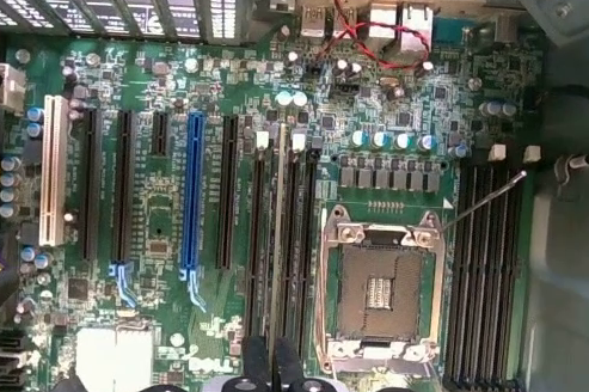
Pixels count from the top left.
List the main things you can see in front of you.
Green circuit board, expansion slots, memory slots, CPU socket, red wire, metal lever, gripper fingers
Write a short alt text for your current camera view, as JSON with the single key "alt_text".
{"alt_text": "Overhead view of a green computer motherboard in its case, with black gripper fingers at the bottom edge."}
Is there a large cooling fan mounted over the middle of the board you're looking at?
No, there isn't.
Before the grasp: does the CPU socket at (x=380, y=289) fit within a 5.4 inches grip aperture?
Yes
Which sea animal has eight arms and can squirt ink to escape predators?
An octopus
